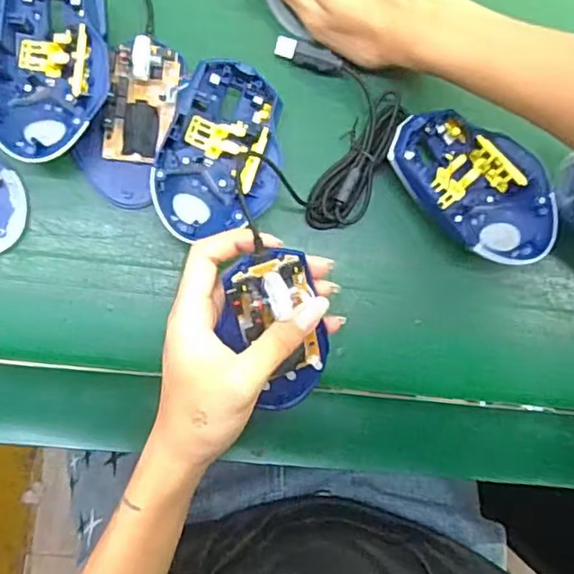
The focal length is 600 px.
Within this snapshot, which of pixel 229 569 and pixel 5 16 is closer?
pixel 5 16

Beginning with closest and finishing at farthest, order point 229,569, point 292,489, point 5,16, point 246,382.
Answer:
1. point 246,382
2. point 5,16
3. point 229,569
4. point 292,489

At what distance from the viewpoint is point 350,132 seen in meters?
0.415

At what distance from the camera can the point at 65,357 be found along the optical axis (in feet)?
1.253

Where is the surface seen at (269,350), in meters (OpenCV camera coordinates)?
(-0.010, 0.035, 0.329)

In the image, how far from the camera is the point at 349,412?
40.8 centimetres

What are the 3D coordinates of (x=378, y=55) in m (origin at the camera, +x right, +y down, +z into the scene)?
(0.060, -0.152, 0.391)

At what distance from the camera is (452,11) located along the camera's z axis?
37.0cm

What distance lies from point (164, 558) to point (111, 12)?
0.344 metres

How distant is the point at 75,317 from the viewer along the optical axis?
0.385m

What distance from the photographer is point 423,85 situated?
424 millimetres

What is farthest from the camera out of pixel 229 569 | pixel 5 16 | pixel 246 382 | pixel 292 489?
pixel 292 489

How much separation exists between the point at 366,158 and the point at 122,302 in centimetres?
18.9

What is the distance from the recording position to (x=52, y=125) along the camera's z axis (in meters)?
0.388

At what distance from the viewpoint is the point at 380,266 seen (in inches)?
16.64

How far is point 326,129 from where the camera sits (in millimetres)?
416

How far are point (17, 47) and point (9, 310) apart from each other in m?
0.166

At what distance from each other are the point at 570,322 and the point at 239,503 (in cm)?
27.6

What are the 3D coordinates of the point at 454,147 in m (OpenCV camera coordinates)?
(0.115, -0.096, 0.412)

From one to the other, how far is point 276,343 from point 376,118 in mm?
181

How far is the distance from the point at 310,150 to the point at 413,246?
10.0cm

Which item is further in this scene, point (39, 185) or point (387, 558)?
point (387, 558)

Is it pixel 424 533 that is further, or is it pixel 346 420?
pixel 424 533
